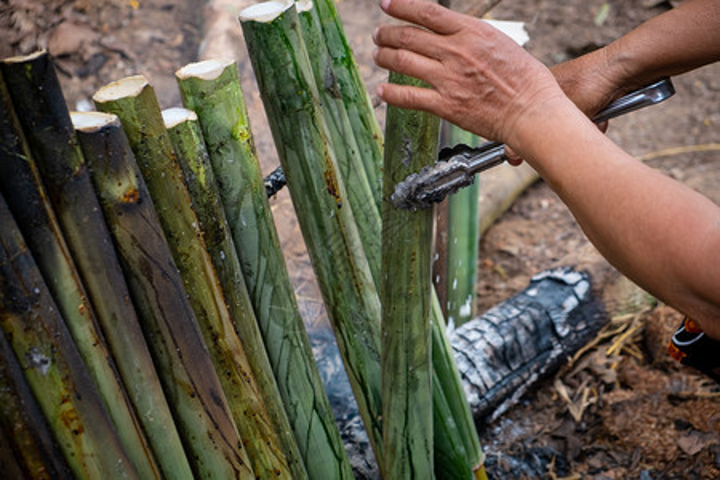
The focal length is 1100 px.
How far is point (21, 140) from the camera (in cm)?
90.8
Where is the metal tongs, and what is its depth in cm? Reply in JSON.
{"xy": [493, 156], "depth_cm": 105.9}
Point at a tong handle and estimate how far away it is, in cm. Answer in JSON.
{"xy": [605, 114], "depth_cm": 106.7}
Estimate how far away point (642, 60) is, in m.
1.135
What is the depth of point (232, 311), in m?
1.102
